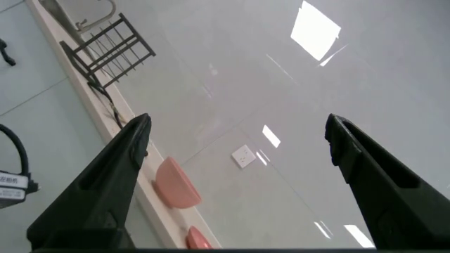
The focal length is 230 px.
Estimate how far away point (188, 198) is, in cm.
54.0
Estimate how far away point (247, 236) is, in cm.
96.9
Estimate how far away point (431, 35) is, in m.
1.32
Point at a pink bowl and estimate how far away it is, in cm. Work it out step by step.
Pixel: (174, 188)
Edges: (159, 167), (188, 207)
Span in the image = √((188 − 159)² + (207 − 167)²) = 49 px
Physical span ≈ 12.2 cm
Distance = focal length × physical span / span in the image = 230 × 12.2 / 49 = 57.3 cm
